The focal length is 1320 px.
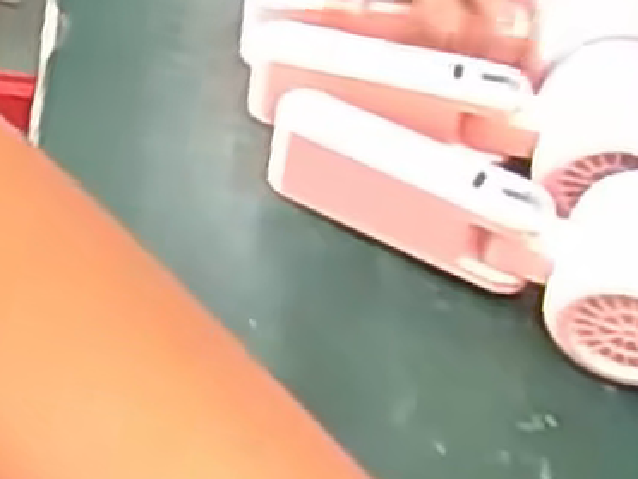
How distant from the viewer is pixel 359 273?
19.61 inches

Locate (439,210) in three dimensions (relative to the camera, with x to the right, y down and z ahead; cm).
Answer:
(4.2, -1.1, 47.8)

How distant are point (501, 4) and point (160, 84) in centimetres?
13.9

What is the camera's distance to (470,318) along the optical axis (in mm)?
495

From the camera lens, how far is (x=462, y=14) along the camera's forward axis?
531 mm

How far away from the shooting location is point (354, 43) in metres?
0.515

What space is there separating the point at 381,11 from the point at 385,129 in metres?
0.065

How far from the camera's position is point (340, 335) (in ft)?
1.539

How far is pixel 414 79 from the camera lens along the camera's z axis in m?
0.511

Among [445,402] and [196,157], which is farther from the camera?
[196,157]

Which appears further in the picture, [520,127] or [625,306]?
[520,127]

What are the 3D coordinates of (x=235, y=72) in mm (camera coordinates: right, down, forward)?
(-34, -69, 550)

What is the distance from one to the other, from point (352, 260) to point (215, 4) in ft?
0.473

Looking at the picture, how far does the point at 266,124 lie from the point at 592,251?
0.140 metres

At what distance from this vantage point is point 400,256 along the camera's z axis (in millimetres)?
501

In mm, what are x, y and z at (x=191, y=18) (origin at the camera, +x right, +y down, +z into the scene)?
(-55, -96, 569)

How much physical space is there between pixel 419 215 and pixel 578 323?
2.56 inches

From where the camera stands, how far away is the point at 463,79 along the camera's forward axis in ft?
1.669

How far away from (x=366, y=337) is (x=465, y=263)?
0.048 meters

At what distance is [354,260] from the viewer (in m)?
0.501
